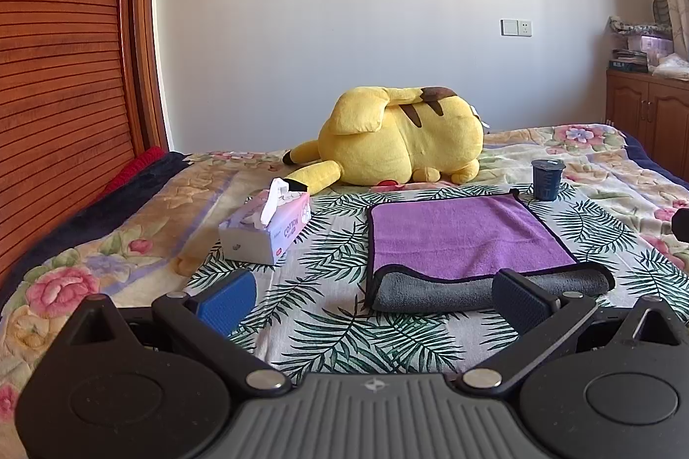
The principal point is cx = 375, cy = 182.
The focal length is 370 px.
x, y, z in centimetres of the big yellow plush relative to the camera (x right, y up, z backward)? -> [0.5, 11.0, -78.9]
Give the dark blue cup's coordinates in the camera frame, in centimetres, with axes x right, y up, z backward. -> [31.1, 2.8, -62.3]
